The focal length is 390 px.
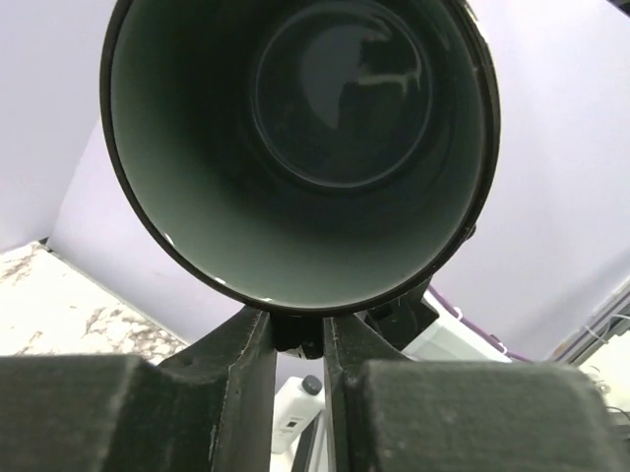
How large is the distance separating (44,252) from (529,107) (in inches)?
38.67

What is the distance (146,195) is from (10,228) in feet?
2.777

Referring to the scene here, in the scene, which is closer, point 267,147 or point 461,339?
point 267,147

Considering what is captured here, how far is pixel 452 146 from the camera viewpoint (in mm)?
111

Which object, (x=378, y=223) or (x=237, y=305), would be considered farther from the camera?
(x=237, y=305)

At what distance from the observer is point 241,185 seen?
0.137m

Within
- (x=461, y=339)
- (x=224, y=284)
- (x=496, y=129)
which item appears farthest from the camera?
(x=461, y=339)

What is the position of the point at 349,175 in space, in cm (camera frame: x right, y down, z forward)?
(1.2, -2.5, 14.8)

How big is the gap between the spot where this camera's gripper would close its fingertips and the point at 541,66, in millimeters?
651

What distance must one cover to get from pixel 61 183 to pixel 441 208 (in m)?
0.909

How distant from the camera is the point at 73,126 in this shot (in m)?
0.729

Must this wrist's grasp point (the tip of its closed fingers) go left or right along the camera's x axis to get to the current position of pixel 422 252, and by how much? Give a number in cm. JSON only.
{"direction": "right", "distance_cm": 3.4}

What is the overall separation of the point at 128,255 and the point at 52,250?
181 mm

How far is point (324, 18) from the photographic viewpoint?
0.128m

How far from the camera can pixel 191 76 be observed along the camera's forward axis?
11.7 centimetres

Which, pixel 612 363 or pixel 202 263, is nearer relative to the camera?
pixel 202 263

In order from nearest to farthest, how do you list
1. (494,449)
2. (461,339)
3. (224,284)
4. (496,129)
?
(494,449), (496,129), (224,284), (461,339)

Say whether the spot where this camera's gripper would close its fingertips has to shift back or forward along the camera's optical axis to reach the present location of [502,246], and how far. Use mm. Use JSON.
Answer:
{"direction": "forward", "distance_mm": 552}

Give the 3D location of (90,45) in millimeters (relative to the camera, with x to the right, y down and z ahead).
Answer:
(-390, -335, 653)

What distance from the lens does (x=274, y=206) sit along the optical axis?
0.140 m

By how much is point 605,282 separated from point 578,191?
18.3cm

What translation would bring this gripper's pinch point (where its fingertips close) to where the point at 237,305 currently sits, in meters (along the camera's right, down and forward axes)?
(-0.170, 0.124, 0.700)

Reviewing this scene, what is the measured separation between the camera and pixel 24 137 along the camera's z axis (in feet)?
2.108

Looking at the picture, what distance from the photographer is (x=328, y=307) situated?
0.104 meters

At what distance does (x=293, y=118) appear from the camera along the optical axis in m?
0.144

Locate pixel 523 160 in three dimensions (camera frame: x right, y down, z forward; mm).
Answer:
(350, -136, 651)
